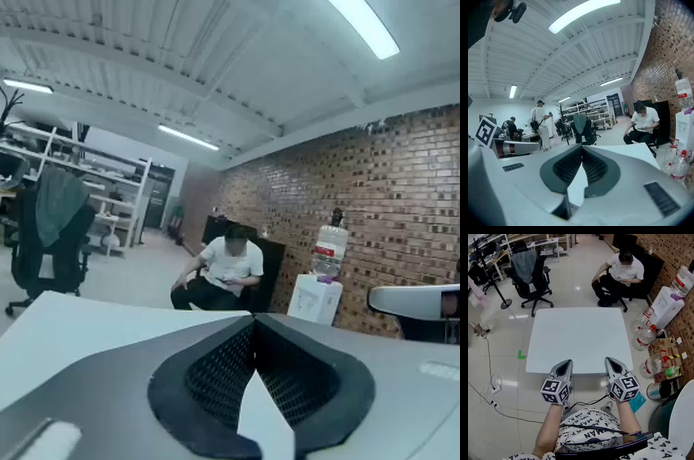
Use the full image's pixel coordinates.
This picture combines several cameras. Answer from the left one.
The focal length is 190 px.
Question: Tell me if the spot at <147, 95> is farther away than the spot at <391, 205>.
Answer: yes

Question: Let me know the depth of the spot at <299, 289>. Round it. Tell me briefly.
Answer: Looks like 1.5 metres.

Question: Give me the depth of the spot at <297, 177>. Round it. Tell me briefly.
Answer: The camera is 2.2 metres from the spot at <297, 177>.

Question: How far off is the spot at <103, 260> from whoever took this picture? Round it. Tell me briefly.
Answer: Estimated at 2.8 metres.

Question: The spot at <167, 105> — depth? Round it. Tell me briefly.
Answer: 2.9 metres from the camera.

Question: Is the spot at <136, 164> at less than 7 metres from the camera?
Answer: yes

